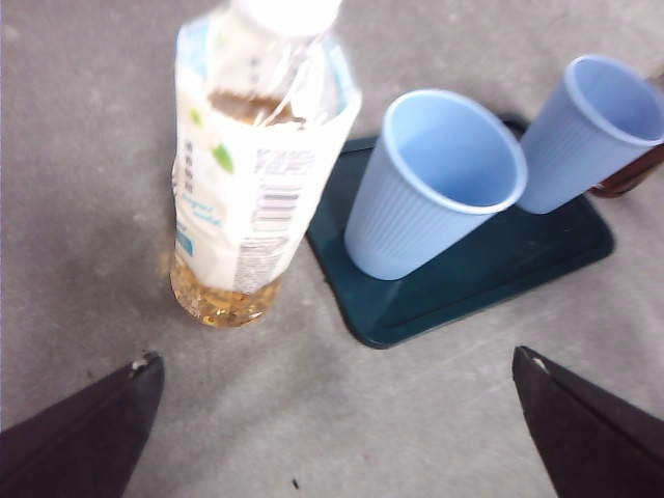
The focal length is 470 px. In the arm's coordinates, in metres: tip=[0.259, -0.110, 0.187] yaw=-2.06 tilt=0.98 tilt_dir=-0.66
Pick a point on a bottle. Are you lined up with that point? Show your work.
Bottle: at (268, 95)
Going straight down, the gripper lands at: (268, 471)
Error right in the picture: about -0.028 m
Error up in the picture: about 0.078 m
Picture right, in the arm's axes = (cos(yaw), sin(yaw)) = (cos(-2.06), sin(-2.06)) = (-0.470, -0.883)
Picture up, in the arm's axes = (-sin(yaw), cos(yaw)) = (0.883, -0.470)
Move = error right * picture right + error up * picture up = -0.028 * (-0.470, -0.883) + 0.078 * (0.883, -0.470) = (0.082, -0.012) m
New position = tip + move = (0.259, -0.110) + (0.082, -0.012) = (0.341, -0.122) m
Length of the move = sqrt(0.082^2 + (-0.012)^2) = 0.083 m
Lined up (within 0.02 m)? 0.083 >= 0.02, so no
